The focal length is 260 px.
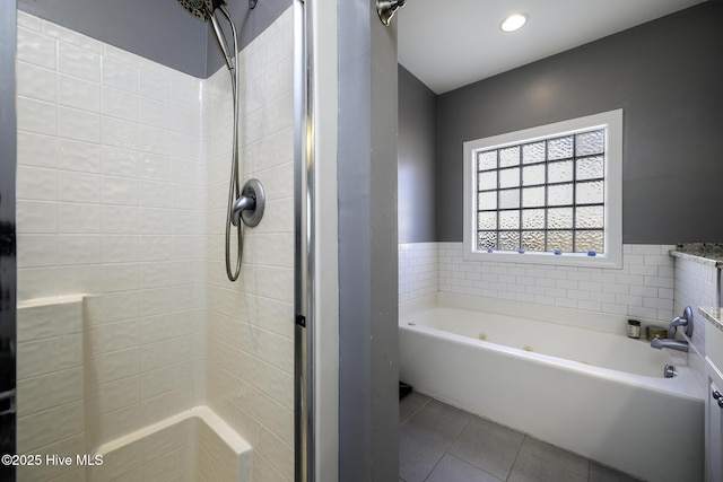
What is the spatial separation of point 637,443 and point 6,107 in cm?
246

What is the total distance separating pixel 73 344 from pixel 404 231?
2.10 m

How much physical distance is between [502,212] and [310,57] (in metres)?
2.47

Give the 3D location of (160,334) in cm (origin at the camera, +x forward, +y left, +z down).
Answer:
(112, 87, 41)

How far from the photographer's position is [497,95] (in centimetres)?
245

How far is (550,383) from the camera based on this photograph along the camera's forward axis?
1462 millimetres

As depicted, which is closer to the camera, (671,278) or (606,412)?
(606,412)

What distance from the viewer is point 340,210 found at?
0.72 m

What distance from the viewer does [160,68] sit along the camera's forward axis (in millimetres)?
1115

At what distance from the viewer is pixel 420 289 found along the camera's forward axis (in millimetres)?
2570

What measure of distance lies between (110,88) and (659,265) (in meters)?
3.24

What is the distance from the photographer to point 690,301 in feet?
4.72

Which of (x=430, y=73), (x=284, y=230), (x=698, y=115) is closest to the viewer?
(x=284, y=230)

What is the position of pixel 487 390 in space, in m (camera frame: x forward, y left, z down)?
(1.67, -0.81, 0.96)

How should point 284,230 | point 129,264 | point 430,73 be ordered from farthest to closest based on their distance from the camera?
1. point 430,73
2. point 129,264
3. point 284,230

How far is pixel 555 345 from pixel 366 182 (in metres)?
2.34

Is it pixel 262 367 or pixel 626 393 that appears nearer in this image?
pixel 262 367

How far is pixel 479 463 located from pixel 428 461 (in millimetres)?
258

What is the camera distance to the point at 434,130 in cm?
278

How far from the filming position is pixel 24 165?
0.83m

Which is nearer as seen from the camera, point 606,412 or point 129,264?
point 129,264

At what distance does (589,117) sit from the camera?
2047 millimetres

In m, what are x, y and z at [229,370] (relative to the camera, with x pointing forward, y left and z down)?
(1.07, 0.55, 0.54)
